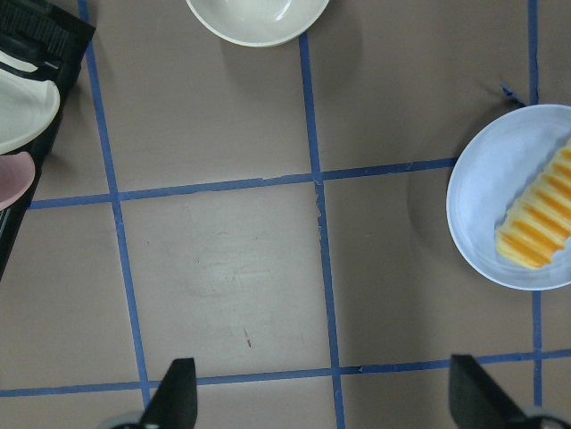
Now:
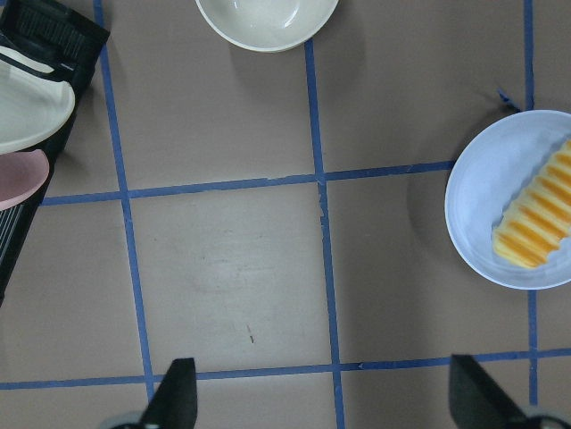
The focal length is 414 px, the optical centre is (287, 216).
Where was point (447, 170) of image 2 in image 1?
[448, 167]
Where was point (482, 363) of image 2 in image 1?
[483, 364]
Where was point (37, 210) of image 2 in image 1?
[25, 214]
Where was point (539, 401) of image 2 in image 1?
[543, 403]
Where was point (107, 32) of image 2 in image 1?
[92, 28]
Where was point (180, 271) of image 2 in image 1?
[174, 275]
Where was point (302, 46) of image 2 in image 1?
[296, 40]
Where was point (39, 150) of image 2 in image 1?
[25, 153]
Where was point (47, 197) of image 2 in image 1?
[35, 200]
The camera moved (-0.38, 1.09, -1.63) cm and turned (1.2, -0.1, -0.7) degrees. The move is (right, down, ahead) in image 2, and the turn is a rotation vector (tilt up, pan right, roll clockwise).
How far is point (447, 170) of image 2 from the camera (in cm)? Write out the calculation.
Match in image 1: (448, 167)
Lens distortion: small
With the camera's turn undone = (448, 167) rotated by (-1.2, 0.1, 0.7) degrees = (449, 178)
Disparity in y = 178 - 170 = 8 px, too small to triangulate
Depth ≈ 48.2 cm
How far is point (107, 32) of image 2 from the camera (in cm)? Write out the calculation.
Match in image 1: (92, 28)
Lens distortion: small
With the camera's turn undone = (92, 28) rotated by (-1.2, 0.1, 0.7) degrees = (97, 36)
Disparity in x = 97 - 107 = -10 px
Pixels from centre = 97 - 287 = -190 px
Depth = (focal length · move right - pixels from centre · move ahead) / disparity = (414 · (-0.38) - (-190) · (-1.63)) / (-10) = (-157.32 - 309.7) / (-10) = -467.02 / (-10) = 46.7 cm
